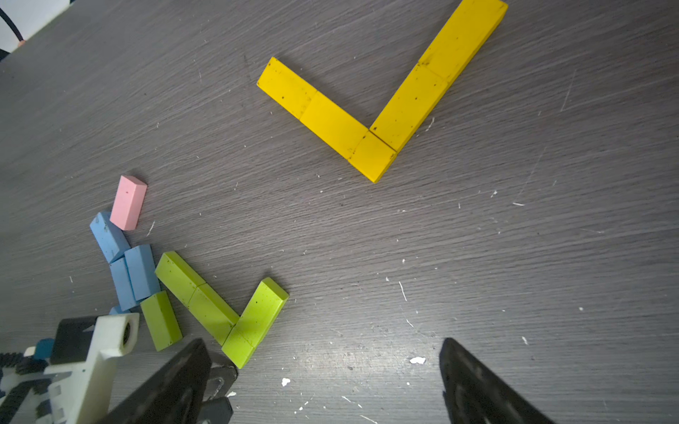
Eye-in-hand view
Determine the axial distance between the fingertips and the short matte lime-green brick seen at (208,306).
A. 13.0 cm
B. 27.8 cm
Answer: A
Need the left-right offset of the short matte lime-green brick seen at (208,306) wrt the fingertips.
A. right by 13.5 cm
B. left by 13.5 cm
Answer: B
Which way must you shift to be aligned with the pink brick seen at (131,193): left or right?
A. right
B. left
Answer: B
Say whether the arm needs to shift left or right to align with the small lime green block seen at (156,308).
A. right
B. left
Answer: B
The pink brick seen at (131,193): how far in front of the fingers, along the direction the hand points?
A. 34.7 cm
B. 13.2 cm
C. 21.4 cm
Answer: C
